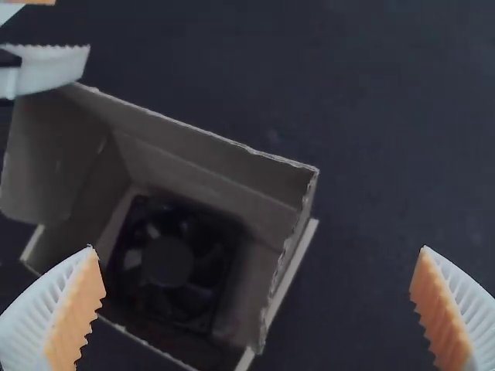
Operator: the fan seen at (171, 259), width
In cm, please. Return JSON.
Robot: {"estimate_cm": 9}
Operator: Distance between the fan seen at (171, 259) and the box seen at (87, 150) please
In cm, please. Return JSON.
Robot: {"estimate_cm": 11}
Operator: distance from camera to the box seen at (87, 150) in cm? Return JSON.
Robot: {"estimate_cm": 29}
